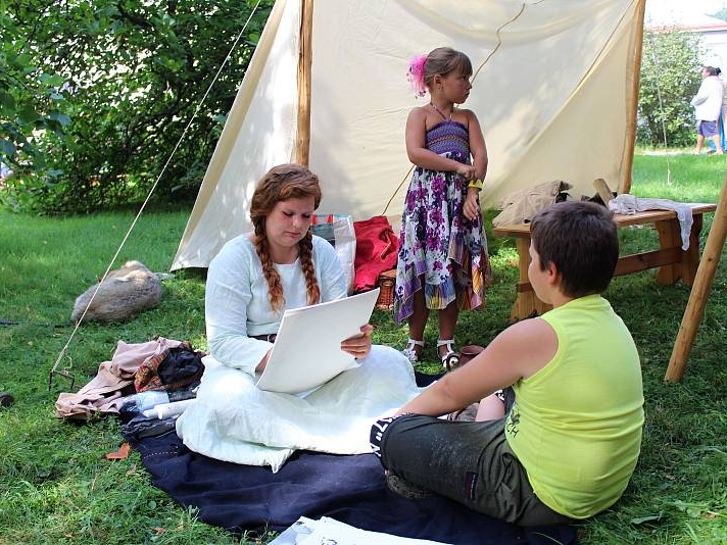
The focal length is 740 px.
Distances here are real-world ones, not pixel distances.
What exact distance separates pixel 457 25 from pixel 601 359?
3.73 metres

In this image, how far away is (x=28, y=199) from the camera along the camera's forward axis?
8.29 m

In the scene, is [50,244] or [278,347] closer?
[278,347]

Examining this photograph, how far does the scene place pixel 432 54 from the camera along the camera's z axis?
11.7 ft

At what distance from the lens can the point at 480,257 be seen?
3740 millimetres

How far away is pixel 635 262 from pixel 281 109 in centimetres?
239

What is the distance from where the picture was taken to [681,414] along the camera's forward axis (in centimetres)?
285

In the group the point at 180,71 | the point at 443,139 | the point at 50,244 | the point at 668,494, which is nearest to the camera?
the point at 668,494

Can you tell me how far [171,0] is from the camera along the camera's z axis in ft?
25.3

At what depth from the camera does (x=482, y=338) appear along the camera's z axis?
406 cm

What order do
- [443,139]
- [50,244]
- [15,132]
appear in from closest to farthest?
[443,139] < [15,132] < [50,244]

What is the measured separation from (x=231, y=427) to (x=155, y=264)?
137 inches

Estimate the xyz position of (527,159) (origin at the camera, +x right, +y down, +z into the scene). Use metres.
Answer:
(1.34, -0.92, 6.04)

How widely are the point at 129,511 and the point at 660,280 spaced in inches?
149

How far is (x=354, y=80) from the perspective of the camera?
16.4ft

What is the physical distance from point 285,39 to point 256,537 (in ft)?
10.4

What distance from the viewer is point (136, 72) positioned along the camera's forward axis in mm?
8070

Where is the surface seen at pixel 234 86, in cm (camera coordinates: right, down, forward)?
(-141, -204, 806)

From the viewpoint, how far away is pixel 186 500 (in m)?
2.34

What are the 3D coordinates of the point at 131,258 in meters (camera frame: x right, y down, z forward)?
(-1.90, -0.11, 6.02)

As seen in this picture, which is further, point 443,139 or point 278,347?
point 443,139

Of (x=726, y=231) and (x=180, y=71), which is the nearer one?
(x=726, y=231)

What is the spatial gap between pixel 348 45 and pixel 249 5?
320 cm
